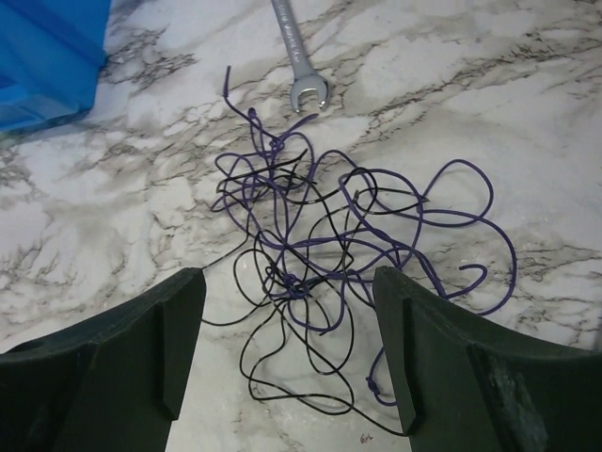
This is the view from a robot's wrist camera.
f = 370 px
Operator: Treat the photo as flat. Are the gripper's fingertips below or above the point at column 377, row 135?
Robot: Below
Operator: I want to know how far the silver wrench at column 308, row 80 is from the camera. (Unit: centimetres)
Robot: 25.6 cm
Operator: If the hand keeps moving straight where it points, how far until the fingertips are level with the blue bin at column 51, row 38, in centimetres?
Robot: 23.3 cm
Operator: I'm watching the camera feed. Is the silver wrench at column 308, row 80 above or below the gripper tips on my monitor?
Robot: Above
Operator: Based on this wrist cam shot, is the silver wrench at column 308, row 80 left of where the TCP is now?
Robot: No
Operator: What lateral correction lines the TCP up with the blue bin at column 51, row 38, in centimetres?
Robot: Left: 20.0 cm
